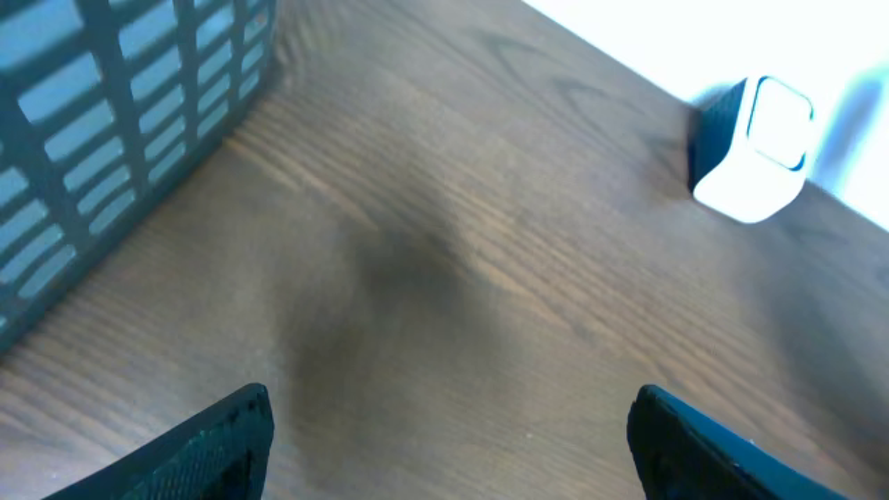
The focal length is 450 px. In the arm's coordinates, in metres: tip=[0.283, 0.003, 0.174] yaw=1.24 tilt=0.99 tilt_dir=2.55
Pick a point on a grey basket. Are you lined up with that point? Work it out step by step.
Grey basket: pixel (134, 74)
Going straight down, the gripper lands at: (322, 454)
Gap right in the image ~ -0.100 m
Gap up in the image ~ 0.116 m
Image right, in the arm's axes = (cos(yaw), sin(yaw)) = (cos(1.24), sin(1.24)) = (0.325, 0.946)
Image up, in the arm's axes = (-sin(yaw), cos(yaw)) = (-0.946, 0.325)
Move = gap right * image right + gap up * image up = -0.100 * (0.325, 0.946) + 0.116 * (-0.946, 0.325) = (-0.142, -0.057) m
New position = tip + move = (0.283, 0.003) + (-0.142, -0.057) = (0.141, -0.054) m
Length of the move = sqrt((-0.142)**2 + (-0.057)**2) = 0.153 m
Lined up (within 0.02 m)? 0.153 >= 0.02, so no
